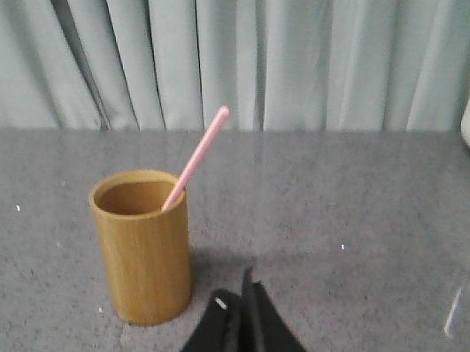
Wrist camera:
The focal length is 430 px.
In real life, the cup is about 5.7 inches long.
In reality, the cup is 3.0 inches wide.
